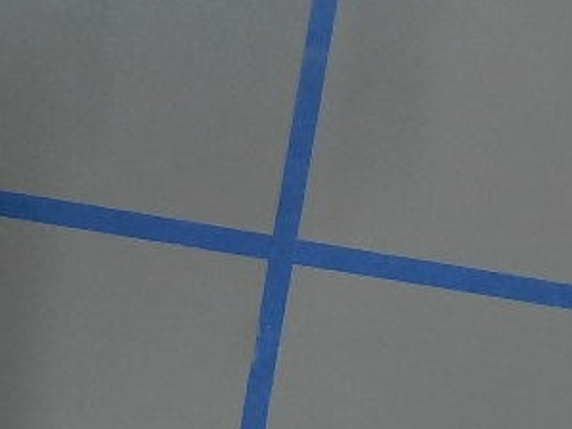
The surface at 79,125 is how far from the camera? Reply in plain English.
From the lens, the surface at 79,125 is about 34.3 centimeters away.

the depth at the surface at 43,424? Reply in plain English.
The surface at 43,424 appears at a camera distance of 33.6 centimeters.

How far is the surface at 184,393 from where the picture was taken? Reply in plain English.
The depth of the surface at 184,393 is 34.7 centimeters.

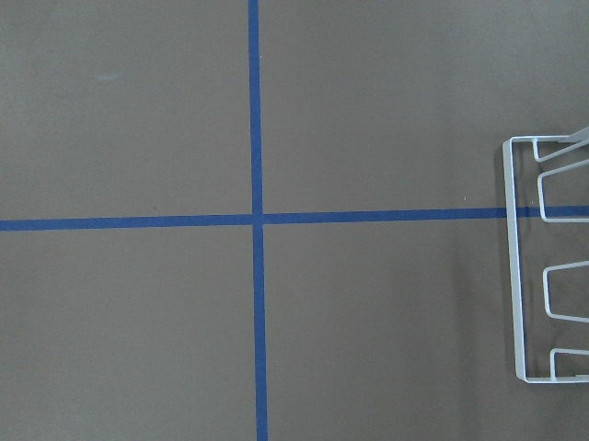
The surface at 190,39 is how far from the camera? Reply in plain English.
From the lens, the surface at 190,39 is about 41.8 centimeters away.

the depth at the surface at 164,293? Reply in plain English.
The surface at 164,293 appears at a camera distance of 39.7 centimeters.

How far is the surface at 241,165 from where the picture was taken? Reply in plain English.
The depth of the surface at 241,165 is 40.8 centimeters.

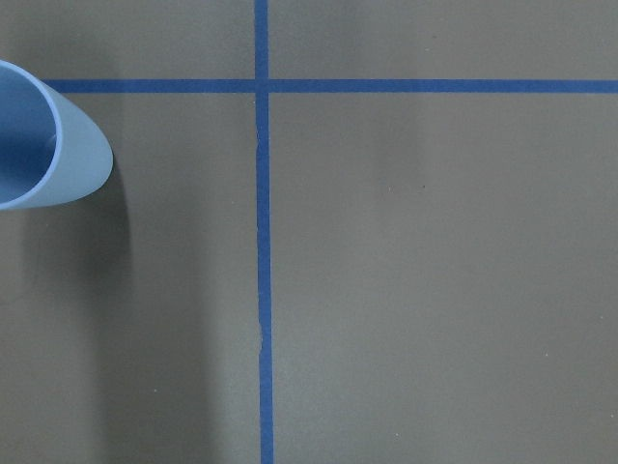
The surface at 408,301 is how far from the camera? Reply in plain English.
From the lens, the surface at 408,301 is about 35.7 centimeters away.

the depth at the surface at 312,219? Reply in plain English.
The surface at 312,219 appears at a camera distance of 34.9 centimeters.

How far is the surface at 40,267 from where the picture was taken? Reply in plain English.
The depth of the surface at 40,267 is 33.8 centimeters.

